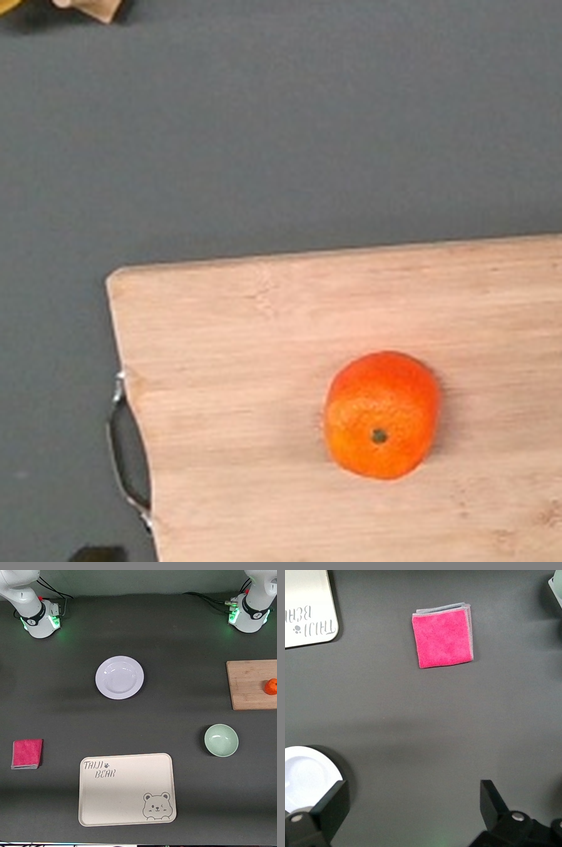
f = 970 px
quick q: the orange seen at (384, 411) farther from cam than point (51, 257)? (Y/N)
=> N
Please determine how far apart the orange seen at (384, 411) and point (329, 446) are.
=> Point (329, 446) lies at a distance from the orange seen at (384, 411) of about 0.039 m.
Give me the depth of point (329, 446).
=> Point (329, 446) sits 0.544 m from the camera.
distance point (45, 187) and point (51, 257)
=> The real-world distance between point (45, 187) and point (51, 257) is approximately 0.042 m.
From point (316, 137), how far is point (127, 374)?
=> Taking depth into account, point (316, 137) and point (127, 374) are 0.183 m apart.
What distance separates point (533, 396) from the camera?
=> From the lens, point (533, 396) is about 0.567 m away.
Under 0.9 m from the camera, point (45, 187)? (Y/N)
=> Y
Please tell me the depth of point (137, 88) as seen from the camera.
=> Seen from the camera, point (137, 88) lies at a depth of 0.569 m.
